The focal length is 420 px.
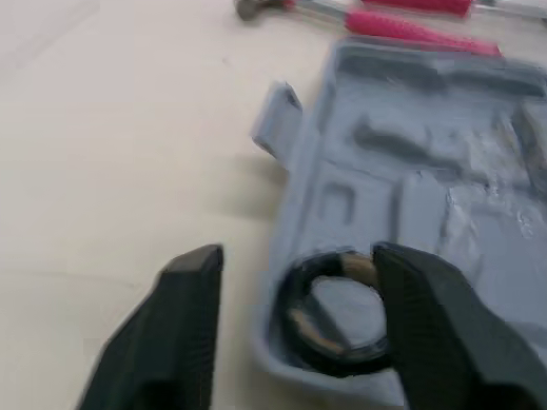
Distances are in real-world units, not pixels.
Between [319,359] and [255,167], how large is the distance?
0.337ft

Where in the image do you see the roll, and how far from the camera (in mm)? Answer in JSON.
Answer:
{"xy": [337, 311], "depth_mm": 127}

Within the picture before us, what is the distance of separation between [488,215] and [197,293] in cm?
13.7

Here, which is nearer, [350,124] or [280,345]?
[280,345]

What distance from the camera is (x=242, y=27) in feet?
0.946

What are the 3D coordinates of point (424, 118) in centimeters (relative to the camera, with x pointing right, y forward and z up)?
(7.5, 21.0, 4.3)

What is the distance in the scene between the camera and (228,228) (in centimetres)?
16.7

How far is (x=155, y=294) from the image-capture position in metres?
0.070

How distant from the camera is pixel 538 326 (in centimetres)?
13.5

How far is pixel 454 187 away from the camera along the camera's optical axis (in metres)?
0.176

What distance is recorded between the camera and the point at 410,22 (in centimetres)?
27.2

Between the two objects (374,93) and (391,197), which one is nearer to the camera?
(391,197)

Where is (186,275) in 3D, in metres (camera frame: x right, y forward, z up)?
(-0.016, 0.075, -0.013)

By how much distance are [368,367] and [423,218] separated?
76 millimetres

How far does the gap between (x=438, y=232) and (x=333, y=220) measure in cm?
4.1

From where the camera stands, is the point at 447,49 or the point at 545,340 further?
the point at 447,49

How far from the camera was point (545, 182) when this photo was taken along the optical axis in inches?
7.01

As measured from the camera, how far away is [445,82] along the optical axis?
0.230 meters
